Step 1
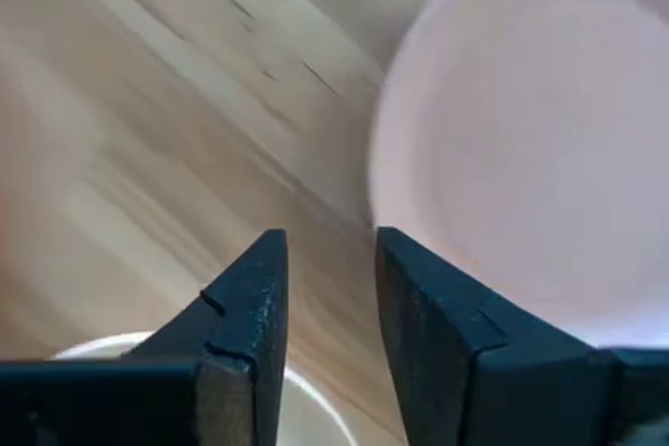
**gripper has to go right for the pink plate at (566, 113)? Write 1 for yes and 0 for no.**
1

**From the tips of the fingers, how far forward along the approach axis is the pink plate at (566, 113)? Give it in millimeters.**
126mm.

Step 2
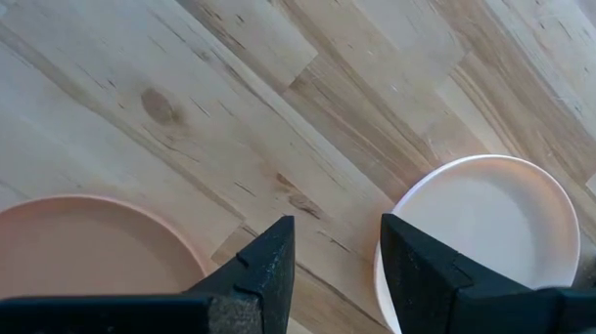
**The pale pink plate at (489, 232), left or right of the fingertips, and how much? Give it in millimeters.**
Right by 151mm.

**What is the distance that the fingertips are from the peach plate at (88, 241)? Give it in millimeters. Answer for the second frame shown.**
221mm.

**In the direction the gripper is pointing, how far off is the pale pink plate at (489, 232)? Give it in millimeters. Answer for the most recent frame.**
152mm.

